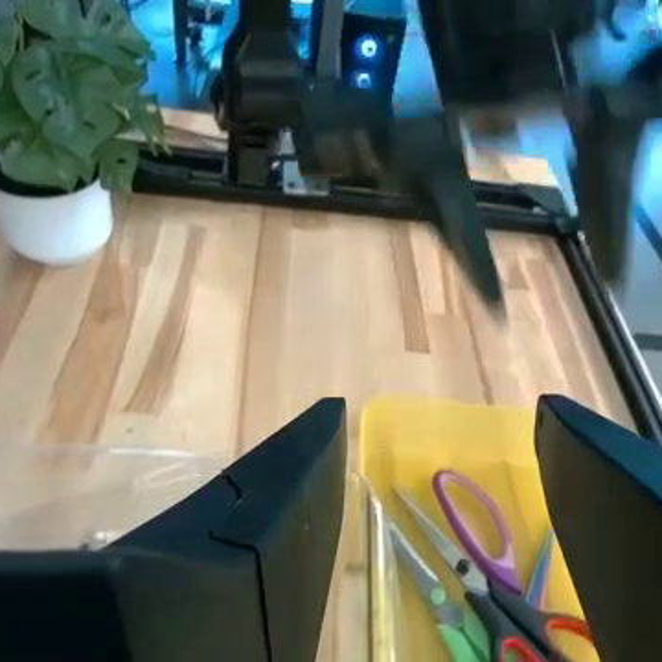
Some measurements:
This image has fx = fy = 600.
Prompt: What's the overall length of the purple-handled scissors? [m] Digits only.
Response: 0.101

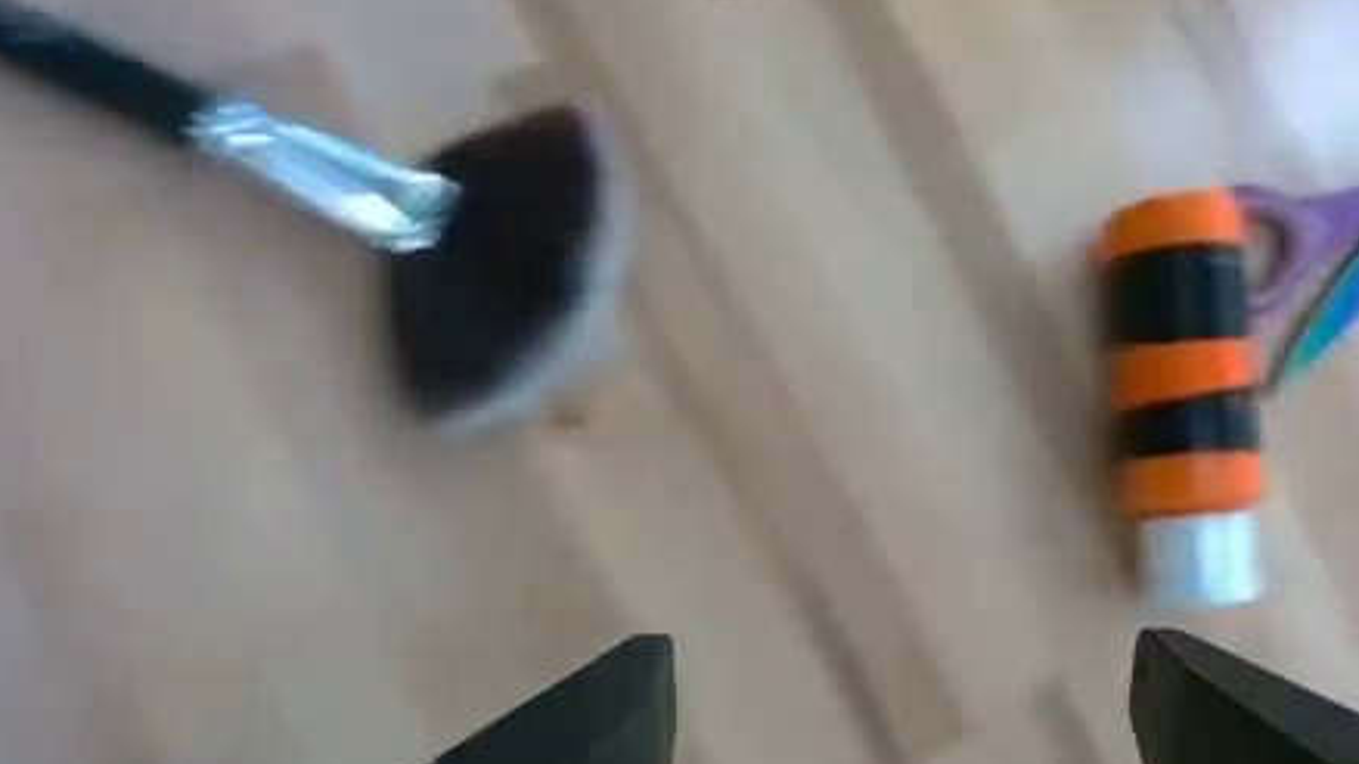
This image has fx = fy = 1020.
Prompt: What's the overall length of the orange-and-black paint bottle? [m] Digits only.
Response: 0.098

